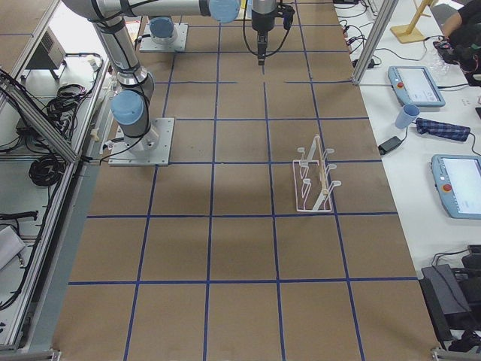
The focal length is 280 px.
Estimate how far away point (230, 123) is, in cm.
128.7
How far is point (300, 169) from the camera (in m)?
1.16
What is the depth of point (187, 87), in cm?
139.6
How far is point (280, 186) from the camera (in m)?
1.12
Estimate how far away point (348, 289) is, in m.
0.93
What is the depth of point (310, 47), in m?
1.56
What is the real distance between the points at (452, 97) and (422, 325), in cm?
119.4
